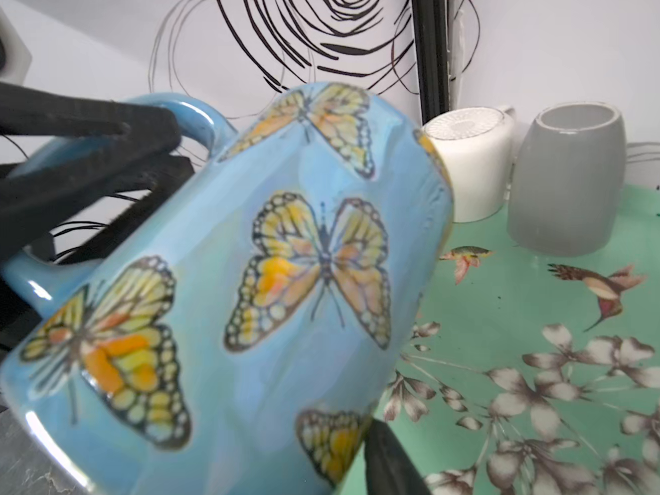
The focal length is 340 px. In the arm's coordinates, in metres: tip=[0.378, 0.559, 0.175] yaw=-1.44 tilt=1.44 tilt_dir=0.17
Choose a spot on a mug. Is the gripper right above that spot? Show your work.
Mug: at (249, 288)
Going straight down, the gripper lands at: (299, 439)
Offset right in the image ≈ 0.006 m (as if seen from straight overhead; perspective puts the point's pixel left of the landing spot)
Offset up in the image ≈ 0.004 m
Image right, in the arm's axes = (cos(yaw), sin(yaw)) = (cos(-1.44), sin(-1.44)) = (0.130, -0.991)
Image up, in the arm's axes = (-sin(yaw), cos(yaw)) = (0.991, 0.130)
Move = offset right * image right + offset up * image up = 0.006 * (0.130, -0.991) + 0.004 * (0.991, 0.130) = (0.005, -0.005) m
Goal = tip + move = (0.378, 0.559) + (0.005, -0.005) = (0.383, 0.554) m
Length of the move = sqrt(0.005^2 + (-0.005)^2) = 0.007 m
Lined up (within 0.02 m)? 0.007 < 0.02, so yes
